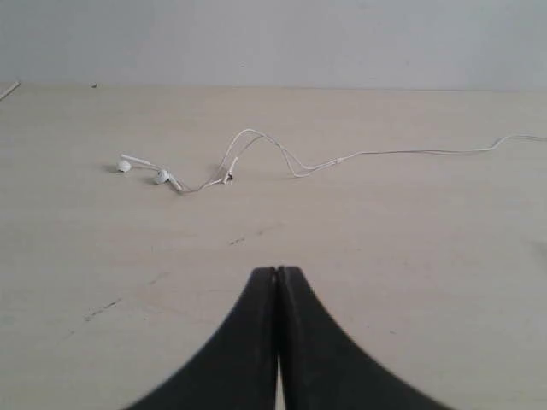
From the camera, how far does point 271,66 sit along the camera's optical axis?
64.1cm

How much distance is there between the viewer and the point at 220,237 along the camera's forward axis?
1.255 ft

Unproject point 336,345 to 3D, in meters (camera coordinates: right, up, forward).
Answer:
(0.012, -0.029, 0.077)

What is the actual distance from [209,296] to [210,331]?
0.031 meters

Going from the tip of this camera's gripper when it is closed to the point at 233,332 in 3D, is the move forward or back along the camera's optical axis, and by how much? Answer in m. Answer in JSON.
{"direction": "back", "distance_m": 0.038}

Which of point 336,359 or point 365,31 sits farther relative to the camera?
point 365,31

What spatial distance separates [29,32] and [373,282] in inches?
22.84

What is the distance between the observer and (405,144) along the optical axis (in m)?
0.531

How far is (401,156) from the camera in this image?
50.6cm

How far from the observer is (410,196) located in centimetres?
44.1

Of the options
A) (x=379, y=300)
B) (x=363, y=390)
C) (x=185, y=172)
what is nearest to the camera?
(x=363, y=390)

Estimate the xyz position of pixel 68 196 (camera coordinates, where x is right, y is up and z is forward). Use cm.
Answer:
(-20.4, -1.1, 42.5)

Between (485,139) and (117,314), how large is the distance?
1.576 ft

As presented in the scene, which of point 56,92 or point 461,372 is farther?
point 56,92

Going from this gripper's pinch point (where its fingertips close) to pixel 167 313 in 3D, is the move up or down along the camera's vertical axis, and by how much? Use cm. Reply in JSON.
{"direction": "down", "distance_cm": 6.3}

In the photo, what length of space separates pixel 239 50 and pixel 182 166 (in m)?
0.238

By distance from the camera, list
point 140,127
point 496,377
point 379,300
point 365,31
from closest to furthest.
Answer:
point 496,377 → point 379,300 → point 140,127 → point 365,31

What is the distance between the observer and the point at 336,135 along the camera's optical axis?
1.796ft

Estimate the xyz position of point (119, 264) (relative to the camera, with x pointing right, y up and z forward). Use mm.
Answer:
(-127, -66, 353)

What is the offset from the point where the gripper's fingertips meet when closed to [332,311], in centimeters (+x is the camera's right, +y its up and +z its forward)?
(4.5, -6.3, 20.1)

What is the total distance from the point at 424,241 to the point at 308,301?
12.65 inches

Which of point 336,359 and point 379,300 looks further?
point 379,300

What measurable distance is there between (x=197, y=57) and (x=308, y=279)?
1.369 ft

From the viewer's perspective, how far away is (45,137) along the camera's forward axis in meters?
0.520

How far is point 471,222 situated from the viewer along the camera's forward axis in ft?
1.345

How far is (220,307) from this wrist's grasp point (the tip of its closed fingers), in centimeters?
21.3

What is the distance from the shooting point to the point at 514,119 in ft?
1.963
